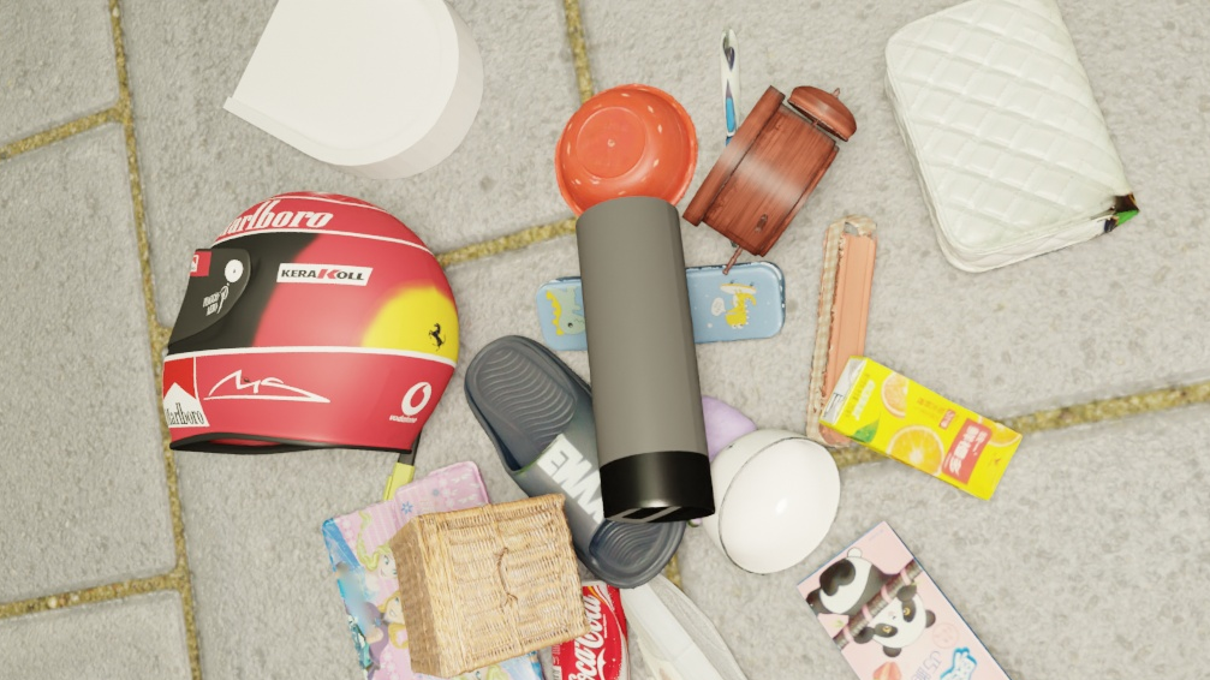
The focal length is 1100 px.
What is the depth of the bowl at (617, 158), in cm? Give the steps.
Edge pixels: (555, 150), (697, 150)
Real span across the line of sight ≈ 12.2 cm
Apparent span = 697 - 555 = 142 px
Depth = focal length * real span / apparent span = 1100 * 12.2 / 142 = 94.5 cm
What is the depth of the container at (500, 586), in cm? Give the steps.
Edge pixels: (400, 601), (579, 569)
Real span across the line of sight ≈ 13.9 cm
Apparent span = sqrt((579 - 400)^2 + (601 - 569)^2) = 182 px
Depth = focal length * real span / apparent span = 1100 * 13.9 / 182 = 84.0 cm
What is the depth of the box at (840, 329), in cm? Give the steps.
Edge pixels: (853, 215), (829, 444)
Real span across the line of sight ≈ 18.4 cm
Apparent span = sqrt((853 - 829)^2 + (444 - 215)^2) = 230 px
Depth = focal length * real span / apparent span = 1100 * 18.4 / 230 = 88.0 cm
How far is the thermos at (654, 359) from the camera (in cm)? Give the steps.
Edge pixels: (625, 197), (660, 522)
Real span across the line of sight ≈ 24.8 cm
Apparent span = sqrt((660 - 625)^2 + (522 - 197)^2) = 327 px
Depth = focal length * real span / apparent span = 1100 * 24.8 / 327 = 83.4 cm
